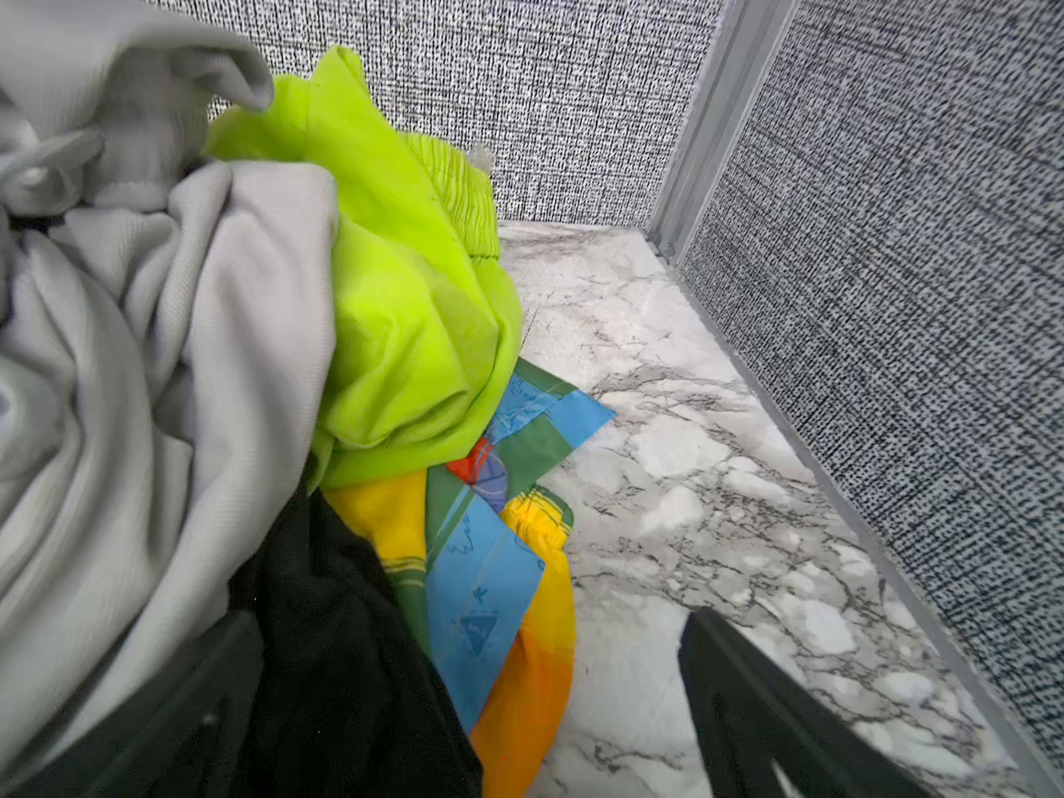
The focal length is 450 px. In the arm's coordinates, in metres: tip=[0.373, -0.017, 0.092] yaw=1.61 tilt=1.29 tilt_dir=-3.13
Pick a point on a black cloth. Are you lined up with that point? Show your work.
Black cloth: at (355, 724)
Going straight down, the gripper lands at: (452, 706)
Offset right in the image ≈ -0.025 m
Offset up in the image ≈ -0.007 m
Image right, in the arm's axes = (cos(yaw), sin(yaw)) = (cos(1.61), sin(1.61)) = (-0.039, 0.999)
Image up, in the arm's axes = (-sin(yaw), cos(yaw)) = (-0.999, -0.039)
Move = offset right × image right + offset up × image up = -0.025 × (-0.039, 0.999) + (-0.007) × (-0.999, -0.039) = (0.008, -0.025) m
New position = tip + move = (0.373, -0.017) + (0.008, -0.025) = (0.381, -0.042) m
Length of the move = √(0.008² + (-0.025)²) = 0.026 m
Lined up (within 0.02 m)? 0.026 ≥ 0.02, so no
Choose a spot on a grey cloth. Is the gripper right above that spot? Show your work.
Grey cloth: at (89, 364)
Going straight down, the gripper lands at: (452, 706)
Offset right in the image ≈ -0.082 m
Offset up in the image ≈ 0.035 m
Image right, in the arm's axes = (cos(yaw), sin(yaw)) = (cos(1.61), sin(1.61)) = (-0.039, 0.999)
Image up, in the arm's axes = (-sin(yaw), cos(yaw)) = (-0.999, -0.039)
Move = offset right × image right + offset up × image up = -0.082 × (-0.039, 0.999) + 0.035 × (-0.999, -0.039) = (-0.032, -0.083) m
New position = tip + move = (0.373, -0.017) + (-0.032, -0.083) = (0.341, -0.100) m
Length of the move = √((-0.032)² + (-0.083)²) = 0.089 m
Lined up (within 0.02 m)? 0.089 ≥ 0.02, so no
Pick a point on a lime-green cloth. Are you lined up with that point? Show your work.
Lime-green cloth: at (426, 294)
Going straight down, the gripper lands at: (452, 706)
Offset right in the image ≈ -0.015 m
Offset up in the image ≈ 0.090 m
Image right, in the arm's axes = (cos(yaw), sin(yaw)) = (cos(1.61), sin(1.61)) = (-0.039, 0.999)
Image up, in the arm's axes = (-sin(yaw), cos(yaw)) = (-0.999, -0.039)
Move = offset right × image right + offset up × image up = -0.015 × (-0.039, 0.999) + 0.090 × (-0.999, -0.039) = (-0.089, -0.018) m
New position = tip + move = (0.373, -0.017) + (-0.089, -0.018) = (0.284, -0.035) m
Length of the move = √((-0.089)² + (-0.018)²) = 0.091 m
Lined up (within 0.02 m)? 0.091 ≥ 0.02, so no
